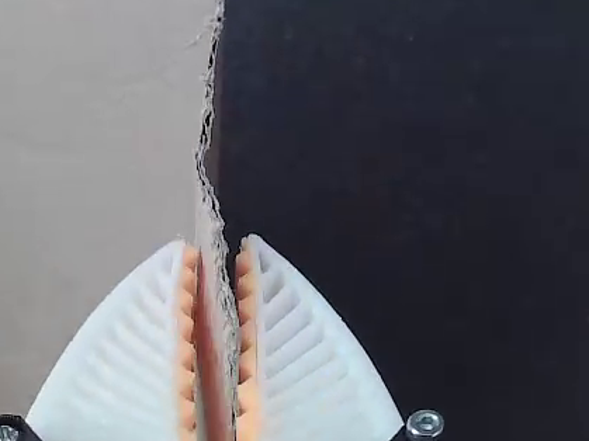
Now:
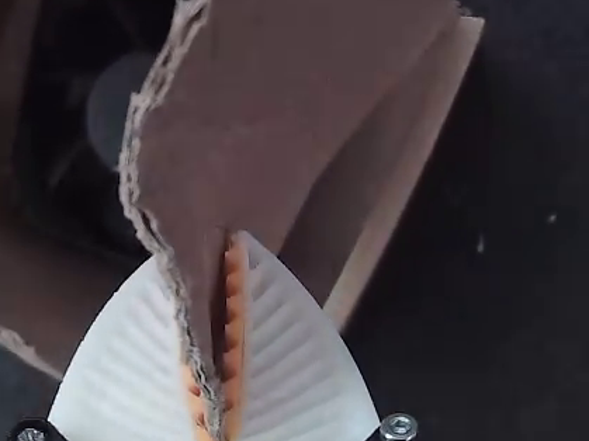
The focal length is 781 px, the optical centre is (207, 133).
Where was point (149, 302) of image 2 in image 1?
moved
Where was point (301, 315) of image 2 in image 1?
moved
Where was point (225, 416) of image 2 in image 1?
moved
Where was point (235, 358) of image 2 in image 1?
moved
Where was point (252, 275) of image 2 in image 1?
moved
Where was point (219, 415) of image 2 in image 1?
moved
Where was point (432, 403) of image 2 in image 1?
out of view
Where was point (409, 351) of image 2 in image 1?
out of view
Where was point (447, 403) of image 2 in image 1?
out of view
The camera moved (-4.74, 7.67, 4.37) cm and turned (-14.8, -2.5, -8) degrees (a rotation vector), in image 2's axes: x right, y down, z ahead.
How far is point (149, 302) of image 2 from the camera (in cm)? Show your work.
Match in image 1: it moved, so can't triangulate
Depth ~ 12.8 cm
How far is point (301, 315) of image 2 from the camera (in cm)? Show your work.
Match in image 1: it moved, so can't triangulate
Depth ~ 12.4 cm
